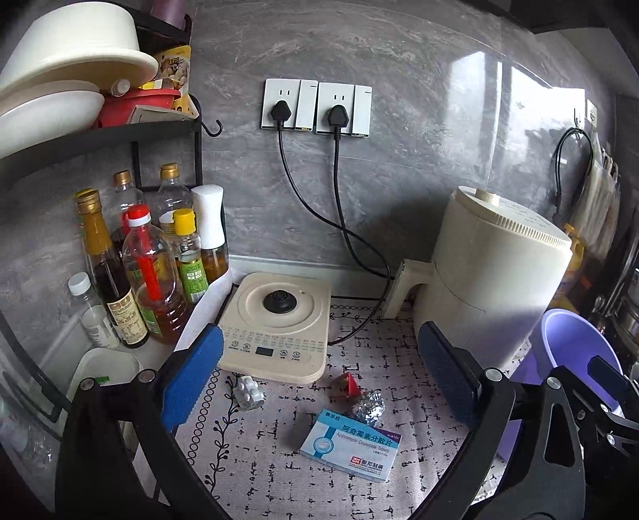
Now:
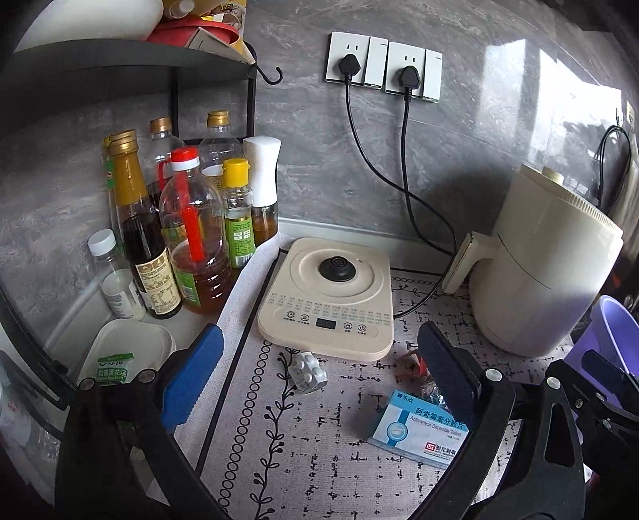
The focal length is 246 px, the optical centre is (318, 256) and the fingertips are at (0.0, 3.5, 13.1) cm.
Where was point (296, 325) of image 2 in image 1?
[239, 353]
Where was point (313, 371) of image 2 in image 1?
[250, 391]
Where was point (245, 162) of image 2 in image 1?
[190, 213]
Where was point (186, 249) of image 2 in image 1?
[146, 290]
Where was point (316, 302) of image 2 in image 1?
[258, 332]
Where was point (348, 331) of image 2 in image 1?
[283, 358]
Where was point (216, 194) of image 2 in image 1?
[166, 244]
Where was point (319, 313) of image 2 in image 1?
[260, 342]
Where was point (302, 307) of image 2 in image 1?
[245, 337]
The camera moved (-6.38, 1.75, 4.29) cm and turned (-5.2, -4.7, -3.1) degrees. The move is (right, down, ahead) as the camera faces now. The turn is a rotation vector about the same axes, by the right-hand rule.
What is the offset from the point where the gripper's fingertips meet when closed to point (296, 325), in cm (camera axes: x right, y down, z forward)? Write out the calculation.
In image 1: (239, 353)
Lens distortion: too large to triangulate
Estimated depth: about 28.6 cm
Right of the camera: about -2.7 cm
Down from the camera: about 8.3 cm
Offset = (right, down, depth) - fingertips = (-2.7, 8.3, 28.6) - (0.0, 3.5, 13.1) = (-2.7, 4.8, 15.5) cm
Between the fingers? no
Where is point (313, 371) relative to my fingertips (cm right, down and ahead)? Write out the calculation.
In image 1: (250, 391)
Lens distortion: too large to triangulate
Estimated depth: about 24.1 cm
Right of the camera: about -0.6 cm
Down from the camera: about 12.1 cm
Offset = (right, down, depth) - fingertips = (-0.6, 12.1, 24.1) - (0.0, 3.5, 13.1) = (-0.6, 8.6, 11.0) cm
Between the fingers? no
